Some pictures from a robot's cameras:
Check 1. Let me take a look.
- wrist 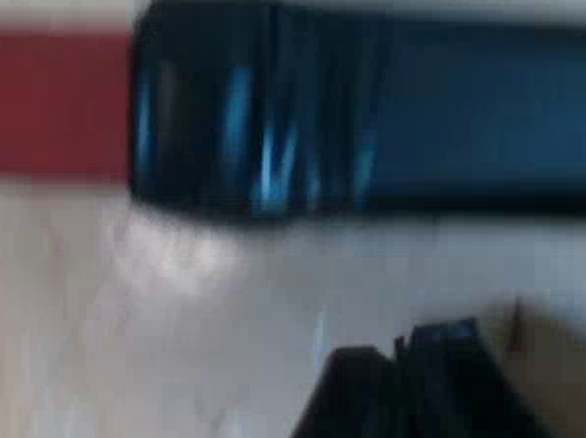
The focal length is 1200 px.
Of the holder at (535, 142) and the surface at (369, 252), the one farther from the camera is the surface at (369, 252).
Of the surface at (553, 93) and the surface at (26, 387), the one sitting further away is the surface at (26, 387).
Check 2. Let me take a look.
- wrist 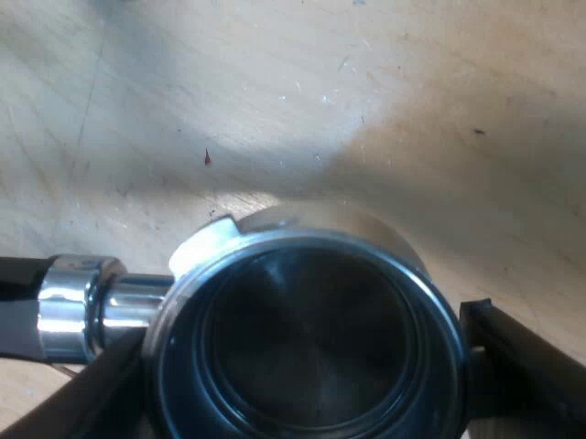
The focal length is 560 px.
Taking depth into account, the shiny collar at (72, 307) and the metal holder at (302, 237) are 5.9 cm apart.
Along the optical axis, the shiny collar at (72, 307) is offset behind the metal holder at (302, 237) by 3.0 cm.
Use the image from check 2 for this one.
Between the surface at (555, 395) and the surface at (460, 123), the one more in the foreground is the surface at (555, 395).
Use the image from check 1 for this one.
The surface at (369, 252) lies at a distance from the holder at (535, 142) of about 3.7 cm.
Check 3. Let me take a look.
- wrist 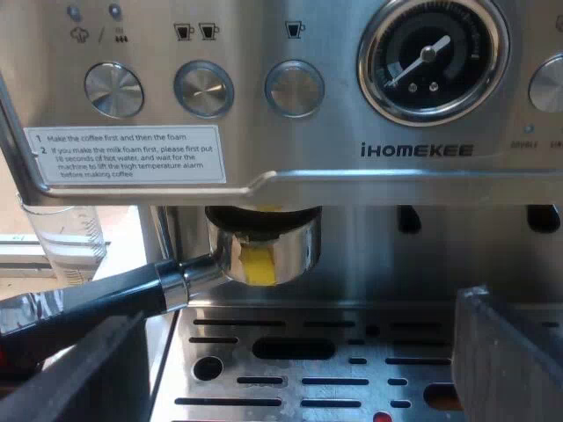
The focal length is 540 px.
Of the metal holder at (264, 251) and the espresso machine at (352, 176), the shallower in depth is the espresso machine.
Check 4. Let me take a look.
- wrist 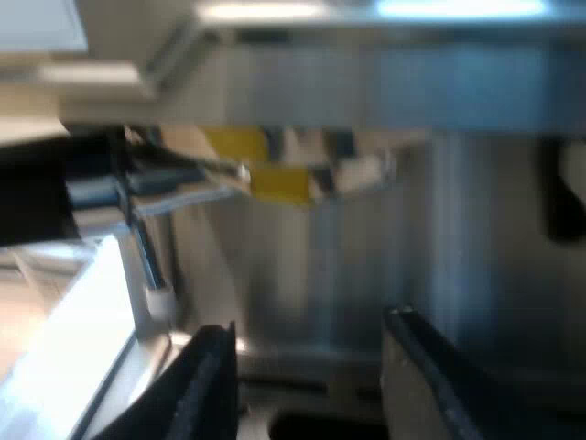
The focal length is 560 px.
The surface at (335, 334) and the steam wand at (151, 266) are 8.9 cm apart.
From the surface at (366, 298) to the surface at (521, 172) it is 8.4 cm.
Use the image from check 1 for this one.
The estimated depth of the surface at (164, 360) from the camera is 15.1 cm.
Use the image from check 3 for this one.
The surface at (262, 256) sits 25.3 cm from the camera.
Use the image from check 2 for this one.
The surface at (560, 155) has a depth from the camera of 19.3 cm.
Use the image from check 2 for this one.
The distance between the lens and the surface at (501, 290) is 20.9 cm.
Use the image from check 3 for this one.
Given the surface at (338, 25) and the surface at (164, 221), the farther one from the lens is the surface at (164, 221).
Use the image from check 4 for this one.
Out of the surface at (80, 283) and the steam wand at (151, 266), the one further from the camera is the surface at (80, 283).
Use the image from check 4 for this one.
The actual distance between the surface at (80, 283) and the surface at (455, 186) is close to 22.9 cm.
